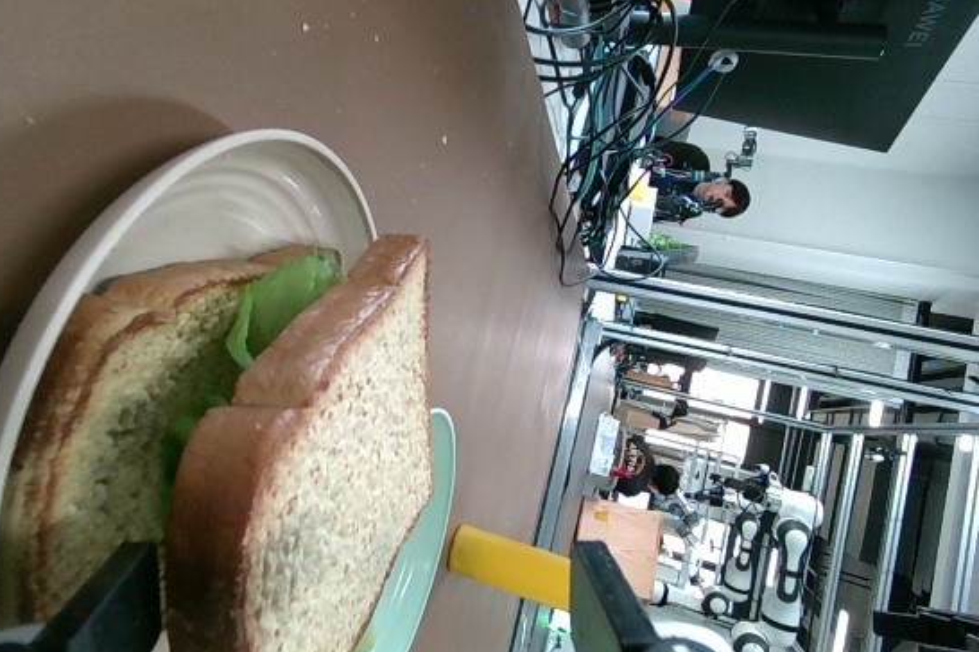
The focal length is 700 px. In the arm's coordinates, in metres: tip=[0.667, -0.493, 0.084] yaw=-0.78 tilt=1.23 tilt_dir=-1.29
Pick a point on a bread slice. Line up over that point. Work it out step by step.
Bread slice: pixel (303, 489)
Spot straight below the gripper: (309, 534)
Error right in the picture ≈ 0.001 m
Error up in the picture ≈ 0.016 m
Picture right, in the arm's axes = (cos(yaw), sin(yaw)) = (cos(-0.78), sin(-0.78)) = (0.711, -0.703)
Picture up, in the arm's axes = (-sin(yaw), cos(yaw)) = (0.703, 0.711)
Move = error right × picture right + error up × picture up = 0.001 × (0.711, -0.703) + 0.016 × (0.703, 0.711) = (0.012, 0.011) m
Goal = tip + move = (0.667, -0.493) + (0.012, 0.011) = (0.679, -0.482) m
Length of the move = √(0.012² + 0.011²) = 0.016 m
Lined up before moving (within 0.02 m)? 0.016 < 0.02, so yes
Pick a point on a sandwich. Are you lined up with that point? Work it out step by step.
Sandwich: pixel (248, 436)
Spot straight below the gripper: (309, 534)
Error right in the picture ≈ -0.006 m
Error up in the picture ≈ 0.036 m
Picture right, in the arm's axes = (cos(yaw), sin(yaw)) = (cos(-0.78), sin(-0.78)) = (0.711, -0.703)
Picture up, in the arm's axes = (-sin(yaw), cos(yaw)) = (0.703, 0.711)
Move = error right × picture right + error up × picture up = -0.006 × (0.711, -0.703) + 0.036 × (0.703, 0.711) = (0.021, 0.030) m
Goal = tip + move = (0.667, -0.493) + (0.021, 0.030) = (0.688, -0.463) m
Length of the move = √(0.021² + 0.030²) = 0.037 m
Lined up (within 0.02 m)? 0.037 ≥ 0.02, so no
